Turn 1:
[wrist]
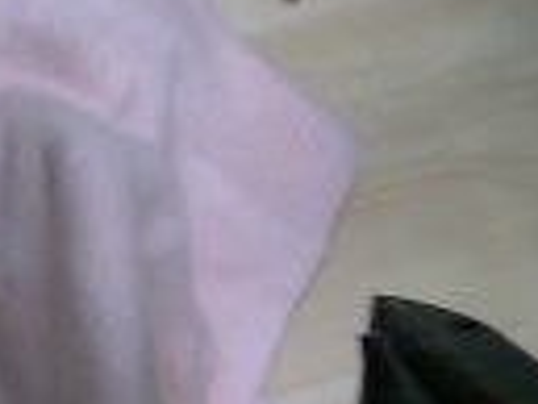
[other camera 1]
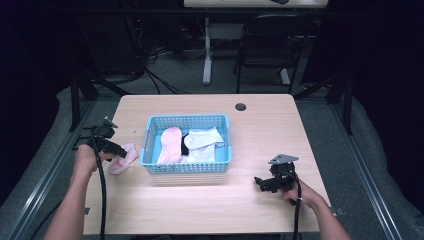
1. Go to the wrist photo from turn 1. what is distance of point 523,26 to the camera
Approx. 177 mm.
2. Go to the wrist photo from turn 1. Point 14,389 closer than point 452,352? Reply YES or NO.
NO.
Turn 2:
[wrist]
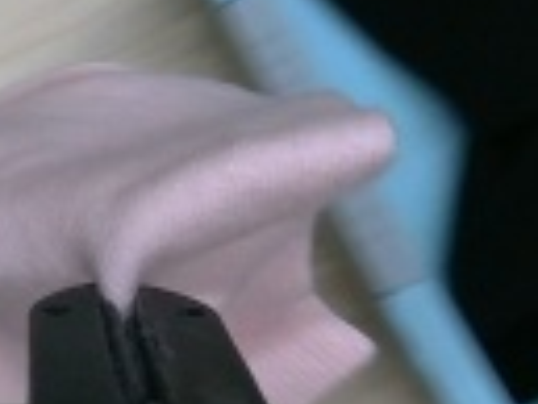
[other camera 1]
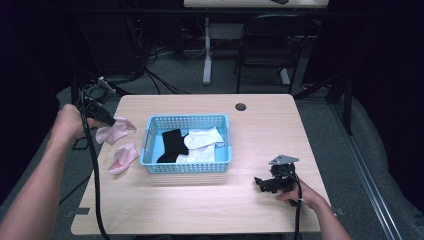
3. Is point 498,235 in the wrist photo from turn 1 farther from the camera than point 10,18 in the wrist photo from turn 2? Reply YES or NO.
NO.
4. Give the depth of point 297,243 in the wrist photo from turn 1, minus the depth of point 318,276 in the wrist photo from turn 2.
-147 mm.
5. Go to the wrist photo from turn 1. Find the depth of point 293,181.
Approx. 160 mm.
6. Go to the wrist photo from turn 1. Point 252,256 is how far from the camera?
Approx. 159 mm.
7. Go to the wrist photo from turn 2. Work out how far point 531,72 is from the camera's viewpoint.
Approx. 313 mm.
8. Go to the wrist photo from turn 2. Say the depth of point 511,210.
Approx. 310 mm.
